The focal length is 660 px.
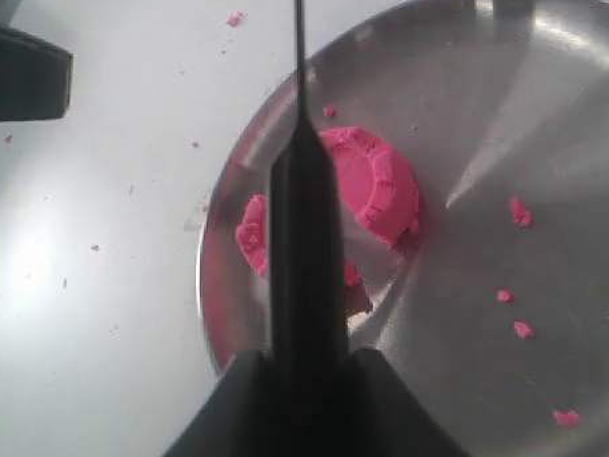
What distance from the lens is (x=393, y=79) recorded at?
387 millimetres

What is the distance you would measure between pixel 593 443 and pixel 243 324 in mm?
177

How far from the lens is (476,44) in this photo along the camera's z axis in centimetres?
36.7

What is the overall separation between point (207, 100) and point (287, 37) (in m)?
0.072

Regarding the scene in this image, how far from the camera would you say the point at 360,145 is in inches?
13.26

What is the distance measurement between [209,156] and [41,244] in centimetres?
14.8

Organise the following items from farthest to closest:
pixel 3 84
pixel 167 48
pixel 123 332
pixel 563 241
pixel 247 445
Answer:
pixel 167 48
pixel 123 332
pixel 563 241
pixel 3 84
pixel 247 445

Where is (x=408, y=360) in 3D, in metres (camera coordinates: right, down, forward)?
(0.049, 0.062, 0.308)

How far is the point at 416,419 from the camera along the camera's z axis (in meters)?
0.090

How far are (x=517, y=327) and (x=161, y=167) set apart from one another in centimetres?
27.1

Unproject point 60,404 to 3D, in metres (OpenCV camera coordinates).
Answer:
(-0.150, 0.109, 0.403)

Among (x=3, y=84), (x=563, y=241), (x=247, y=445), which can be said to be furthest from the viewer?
(x=563, y=241)

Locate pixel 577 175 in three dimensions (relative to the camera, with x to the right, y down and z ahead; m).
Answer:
(0.127, -0.025, 0.312)

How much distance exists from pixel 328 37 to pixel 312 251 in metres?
0.352

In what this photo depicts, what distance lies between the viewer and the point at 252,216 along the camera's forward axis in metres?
0.347

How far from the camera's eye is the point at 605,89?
321 millimetres

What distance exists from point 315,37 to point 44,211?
0.241 metres

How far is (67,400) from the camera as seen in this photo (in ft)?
1.317

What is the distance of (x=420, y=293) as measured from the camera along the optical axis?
1.049 feet

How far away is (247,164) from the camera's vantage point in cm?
39.5

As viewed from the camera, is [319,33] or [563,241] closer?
[563,241]
